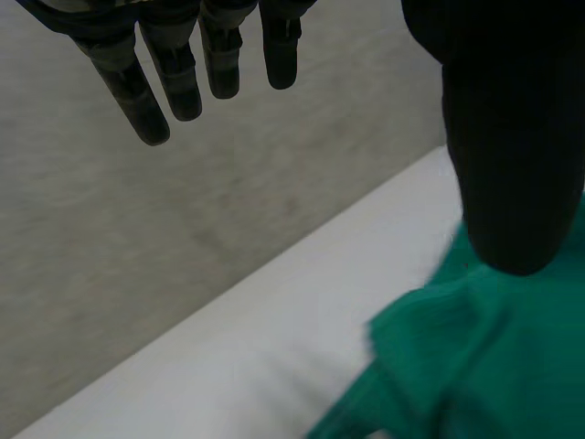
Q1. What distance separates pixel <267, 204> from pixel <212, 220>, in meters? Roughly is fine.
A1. 0.11 meters

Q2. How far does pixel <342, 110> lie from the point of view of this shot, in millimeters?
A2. 795 millimeters

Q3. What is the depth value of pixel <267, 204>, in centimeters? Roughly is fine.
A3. 71 centimeters

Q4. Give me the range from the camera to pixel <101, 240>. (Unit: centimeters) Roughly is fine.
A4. 58 centimeters

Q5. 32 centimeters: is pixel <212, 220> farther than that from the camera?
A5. Yes

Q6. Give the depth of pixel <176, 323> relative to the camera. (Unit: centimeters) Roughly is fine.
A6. 63 centimeters

